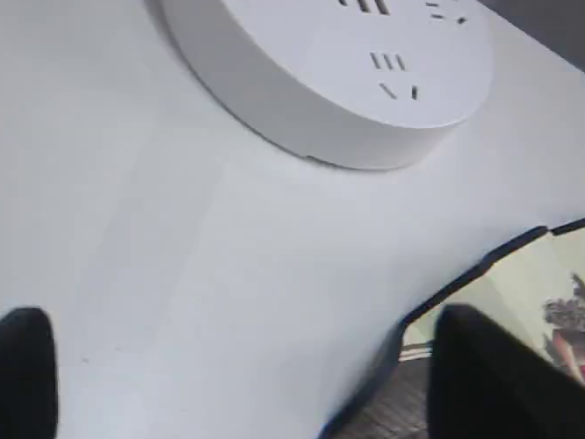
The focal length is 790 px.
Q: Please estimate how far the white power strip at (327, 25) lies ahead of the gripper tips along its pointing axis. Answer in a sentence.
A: The gripper's remaining advance to be level with the white power strip at (327, 25) is 19.5 cm.
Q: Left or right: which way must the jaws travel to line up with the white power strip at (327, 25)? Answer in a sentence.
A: With respect to the fingers, the white power strip at (327, 25) is located on the right.
